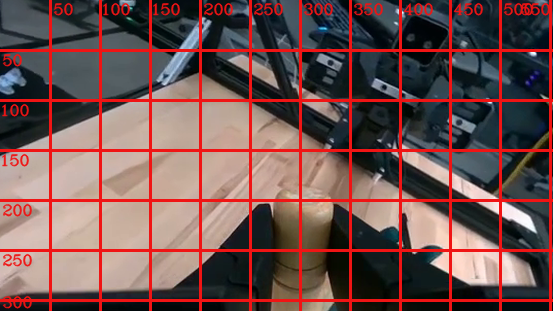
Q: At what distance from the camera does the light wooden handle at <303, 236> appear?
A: 8.9 cm
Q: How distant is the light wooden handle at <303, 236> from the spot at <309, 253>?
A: 0.6 cm
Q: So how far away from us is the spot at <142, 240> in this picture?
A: 35.8 cm
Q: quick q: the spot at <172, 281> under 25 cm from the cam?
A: No
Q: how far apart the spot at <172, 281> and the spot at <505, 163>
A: 388.2 cm
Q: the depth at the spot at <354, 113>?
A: 65.9 cm
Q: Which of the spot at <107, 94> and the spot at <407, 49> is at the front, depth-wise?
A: The spot at <407, 49>
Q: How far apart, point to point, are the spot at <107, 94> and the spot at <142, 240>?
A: 28.5 cm
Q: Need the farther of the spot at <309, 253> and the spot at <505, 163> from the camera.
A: The spot at <505, 163>
